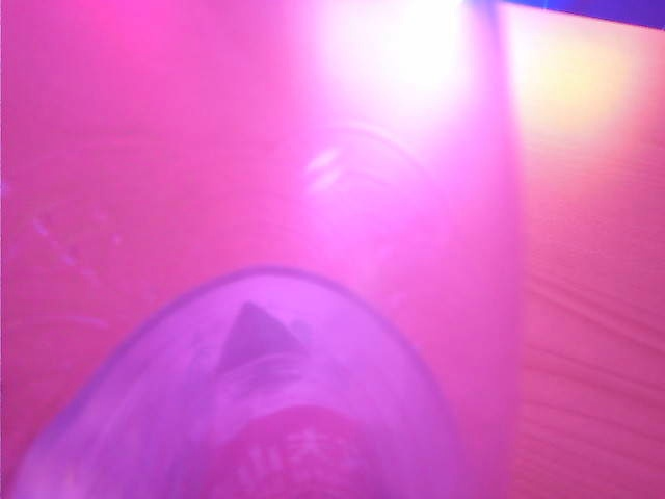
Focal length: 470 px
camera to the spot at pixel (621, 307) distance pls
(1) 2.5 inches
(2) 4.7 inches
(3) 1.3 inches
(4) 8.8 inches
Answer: (4)
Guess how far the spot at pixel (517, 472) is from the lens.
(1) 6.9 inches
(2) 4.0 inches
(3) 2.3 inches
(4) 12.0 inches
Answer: (1)
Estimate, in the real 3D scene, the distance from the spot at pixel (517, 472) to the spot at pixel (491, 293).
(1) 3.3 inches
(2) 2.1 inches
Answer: (1)
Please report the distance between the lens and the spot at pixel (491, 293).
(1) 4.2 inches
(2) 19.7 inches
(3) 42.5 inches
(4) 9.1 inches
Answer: (4)
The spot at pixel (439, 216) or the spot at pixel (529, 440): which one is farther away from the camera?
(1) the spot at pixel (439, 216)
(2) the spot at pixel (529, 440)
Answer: (1)
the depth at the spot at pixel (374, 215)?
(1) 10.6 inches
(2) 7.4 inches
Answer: (1)
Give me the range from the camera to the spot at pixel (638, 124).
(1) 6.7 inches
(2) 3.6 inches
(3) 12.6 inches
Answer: (3)
